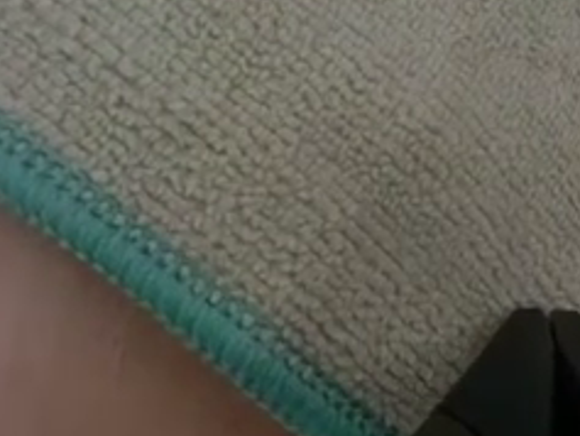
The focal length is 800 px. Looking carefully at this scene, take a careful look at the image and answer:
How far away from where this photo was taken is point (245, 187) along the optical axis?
10.3cm

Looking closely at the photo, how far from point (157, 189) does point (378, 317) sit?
3.1 centimetres

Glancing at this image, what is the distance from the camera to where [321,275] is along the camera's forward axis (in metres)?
0.10

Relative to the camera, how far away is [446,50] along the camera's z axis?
0.368 feet

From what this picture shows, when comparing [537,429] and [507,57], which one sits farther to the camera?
[507,57]

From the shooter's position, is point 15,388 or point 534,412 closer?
point 534,412

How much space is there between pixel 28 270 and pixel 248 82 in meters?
0.03

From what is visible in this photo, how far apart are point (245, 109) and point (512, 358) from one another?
0.153ft

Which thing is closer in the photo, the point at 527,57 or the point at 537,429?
the point at 537,429

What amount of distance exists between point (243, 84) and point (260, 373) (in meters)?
0.04

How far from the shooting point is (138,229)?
0.329ft

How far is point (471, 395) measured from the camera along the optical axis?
7.6 cm

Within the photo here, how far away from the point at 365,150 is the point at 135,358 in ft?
0.13

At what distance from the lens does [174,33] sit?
10.6 cm

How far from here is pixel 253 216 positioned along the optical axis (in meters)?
0.10

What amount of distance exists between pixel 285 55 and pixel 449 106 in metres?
0.02

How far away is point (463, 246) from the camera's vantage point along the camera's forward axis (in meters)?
0.11

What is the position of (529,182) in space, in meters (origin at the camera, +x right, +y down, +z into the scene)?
(0.034, -0.005, 0.110)

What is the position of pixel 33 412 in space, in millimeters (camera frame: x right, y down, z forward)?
(-27, 22, 97)

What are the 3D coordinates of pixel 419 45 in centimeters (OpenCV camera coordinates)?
(1.8, -2.4, 11.2)

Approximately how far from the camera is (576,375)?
7.9 centimetres
